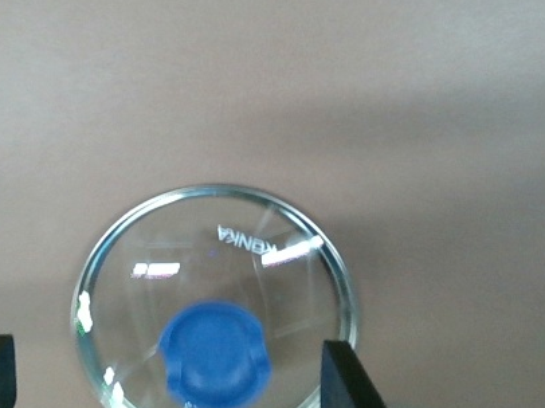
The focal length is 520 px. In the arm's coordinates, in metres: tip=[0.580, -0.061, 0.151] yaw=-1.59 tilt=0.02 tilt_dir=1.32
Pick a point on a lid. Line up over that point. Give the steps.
Lid: at (184, 367)
Going straight down, the gripper lands at: (190, 252)
Gap right in the image ≈ -0.002 m
Gap up in the image ≈ -0.048 m
Image right, in the arm's axes = (cos(yaw), sin(yaw)) = (cos(-1.59), sin(-1.59)) = (-0.019, -1.000)
Image up, in the arm's axes = (-sin(yaw), cos(yaw)) = (1.000, -0.019)
Move = gap right · image right + gap up · image up = -0.002 · (-0.019, -1.000) + (-0.048) · (1.000, -0.019) = (-0.048, 0.003) m
New position = tip + move = (0.580, -0.061) + (-0.048, 0.003) = (0.532, -0.058) m
Distance to move = √((-0.048)² + 0.003²) = 0.048 m
Lined up to begin with (within 0.02 m)? 0.048 ≥ 0.02, so no
